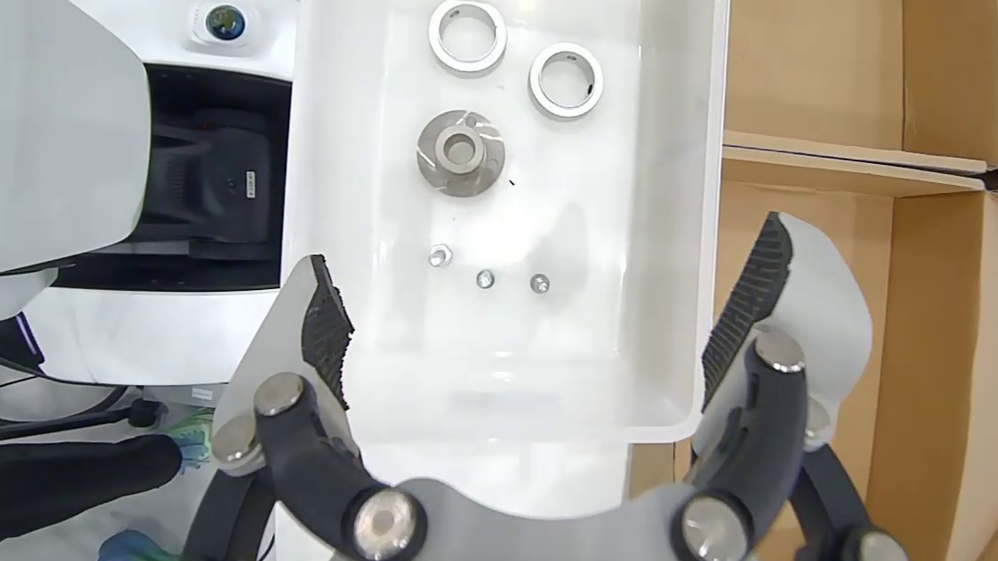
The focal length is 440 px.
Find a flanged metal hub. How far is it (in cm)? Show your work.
Pixel: (462, 151)
Endpoints: (417, 154), (505, 154)
Apparent size = 505 - 417 = 88 px
Actual size ≈ 5.5 cm
Depth = focal length · actual size / apparent size = 440 · 5.5 / 88 = 27.5 cm
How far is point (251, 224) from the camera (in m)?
0.666
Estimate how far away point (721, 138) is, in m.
0.219
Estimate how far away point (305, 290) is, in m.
0.102
